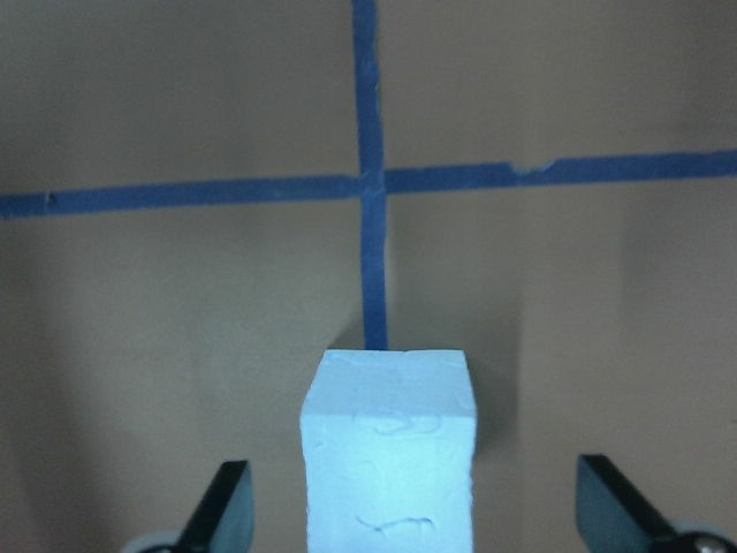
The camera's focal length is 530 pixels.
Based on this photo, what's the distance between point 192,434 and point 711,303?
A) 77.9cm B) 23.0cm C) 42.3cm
B
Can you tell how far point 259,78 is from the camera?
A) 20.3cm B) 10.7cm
A
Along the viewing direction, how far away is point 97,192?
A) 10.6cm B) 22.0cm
B
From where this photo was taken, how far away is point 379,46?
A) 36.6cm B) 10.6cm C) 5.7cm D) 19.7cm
D
